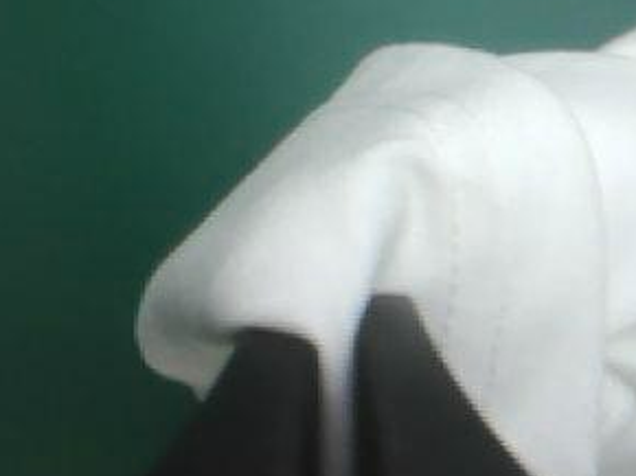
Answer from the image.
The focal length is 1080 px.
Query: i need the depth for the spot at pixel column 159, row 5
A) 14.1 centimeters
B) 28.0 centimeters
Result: B
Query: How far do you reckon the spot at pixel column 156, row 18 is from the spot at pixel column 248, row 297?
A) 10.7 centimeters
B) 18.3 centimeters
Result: B
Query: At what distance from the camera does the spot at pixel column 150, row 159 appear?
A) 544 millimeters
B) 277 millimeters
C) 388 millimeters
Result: B
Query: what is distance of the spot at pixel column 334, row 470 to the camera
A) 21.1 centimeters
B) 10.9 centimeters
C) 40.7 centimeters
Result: B
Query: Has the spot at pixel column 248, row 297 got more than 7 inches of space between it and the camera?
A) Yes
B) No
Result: B
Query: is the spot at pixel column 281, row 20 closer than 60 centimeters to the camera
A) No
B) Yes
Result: B
